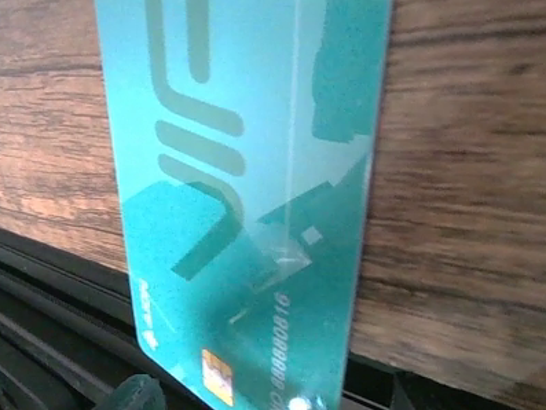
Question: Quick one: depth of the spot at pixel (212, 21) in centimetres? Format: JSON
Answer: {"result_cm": 7.1}

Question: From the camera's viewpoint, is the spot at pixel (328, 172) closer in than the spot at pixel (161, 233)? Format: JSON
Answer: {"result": true}

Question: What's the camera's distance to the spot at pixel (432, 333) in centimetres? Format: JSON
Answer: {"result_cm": 6.5}

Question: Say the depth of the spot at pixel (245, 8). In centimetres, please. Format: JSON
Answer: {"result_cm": 6.7}

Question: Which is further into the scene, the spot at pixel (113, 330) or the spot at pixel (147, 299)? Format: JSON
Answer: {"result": "spot at pixel (113, 330)"}

